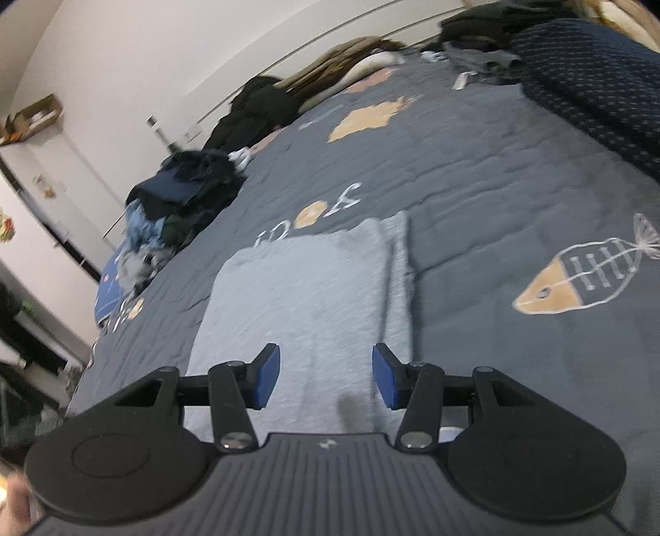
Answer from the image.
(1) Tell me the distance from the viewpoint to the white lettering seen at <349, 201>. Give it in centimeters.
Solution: 41.7 centimeters
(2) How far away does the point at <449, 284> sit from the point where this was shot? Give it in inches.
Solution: 9.1 inches
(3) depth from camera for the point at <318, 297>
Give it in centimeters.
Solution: 25.9 centimeters
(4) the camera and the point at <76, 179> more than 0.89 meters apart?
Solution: yes
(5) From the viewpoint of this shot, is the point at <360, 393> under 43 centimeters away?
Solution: yes
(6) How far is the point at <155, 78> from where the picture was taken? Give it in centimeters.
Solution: 147.0 centimeters
